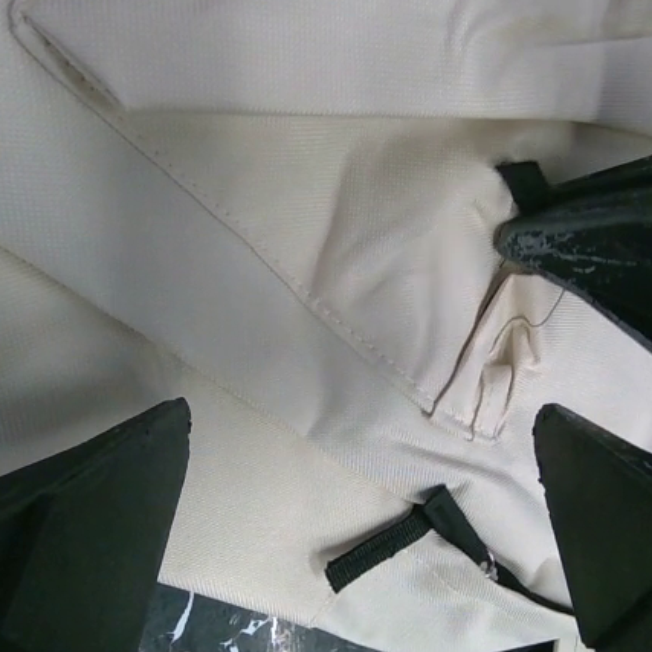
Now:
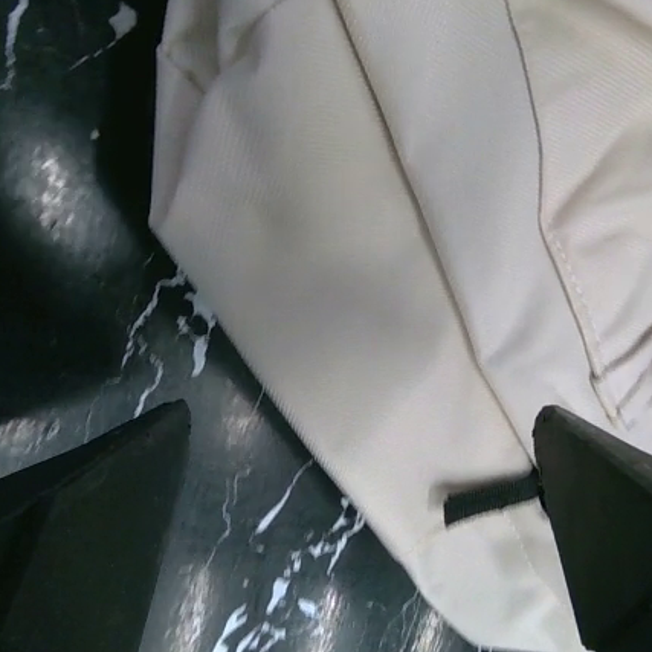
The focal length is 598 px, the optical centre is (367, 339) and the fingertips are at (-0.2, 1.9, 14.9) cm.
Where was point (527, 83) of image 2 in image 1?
[189, 194]
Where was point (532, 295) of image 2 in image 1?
[326, 362]
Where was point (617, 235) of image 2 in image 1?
[383, 281]
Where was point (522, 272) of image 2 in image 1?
[305, 345]
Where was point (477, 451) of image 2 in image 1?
[346, 510]
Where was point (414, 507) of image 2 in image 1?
[301, 581]
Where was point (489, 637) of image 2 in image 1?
out of view
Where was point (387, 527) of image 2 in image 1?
[279, 607]
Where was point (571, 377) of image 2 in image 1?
[401, 423]
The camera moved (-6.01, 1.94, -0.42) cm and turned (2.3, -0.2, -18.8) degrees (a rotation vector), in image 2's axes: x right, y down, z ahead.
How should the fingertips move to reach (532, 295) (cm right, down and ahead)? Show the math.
In image 1: (326, 362)
Lens distortion: small
Corrected for the turn = (326, 362) rotated by (-2.3, 0.2, 18.8) degrees = (319, 372)
Disparity in x = 319 − 532 = -213 px
Pixels from centre = 319 − 367 = -48 px
Depth = (focal length × move right − pixels from centre × move ahead) ÷ disparity = (598 × (-6.01) − (-48) × (-0.42)) ÷ (-213) = (-3593.98 − 20.16) ÷ (-213) = -3614.14 ÷ (-213) = 17.0 cm
Right of the camera = (x − centre x) × depth ÷ focal length = (532 − 367) × 17.0 ÷ 598 = 4.7 cm
Down from the camera = (y − centre y) × depth ÷ focal length = (295 − 339) × 17.0 ÷ 598 = -1.3 cm
From the fingertips = (right, down, depth) − fingertips = (4.7, -1.3, 17.0) − (-0.2, 1.9, 14.9) = (4.9, -3.2, 2.1) cm
Between the fingers? no
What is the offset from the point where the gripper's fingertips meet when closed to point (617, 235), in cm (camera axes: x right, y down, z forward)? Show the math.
In image 1: (383, 281)
Lens distortion: small
Corrected for the turn = (383, 281) rotated by (-2.3, 0.2, 18.8) degrees = (399, 313)
Disparity in x = 399 − 617 = -218 px
Pixels from centre = 399 − 367 = 32 px
Depth = (focal length × move right − pixels from centre × move ahead) ÷ disparity = (598 × (-6.01) − 32 × (-0.42)) ÷ (-218) = (-3593.98 − (-13.44)) ÷ (-218) = -3580.54 ÷ (-218) = 16.4 cm
Right of the camera = (x − centre x) × depth ÷ focal length = (617 − 367) × 16.4 ÷ 598 = 6.9 cm
Down from the camera = (y − centre y) × depth ÷ focal length = (235 − 339) × 16.4 ÷ 598 = -2.9 cm
From the fingertips = (right, down, depth) − fingertips = (6.9, -2.9, 16.4) − (-0.2, 1.9, 14.9) = (7.1, -4.8, 1.5) cm
Between the fingers? no
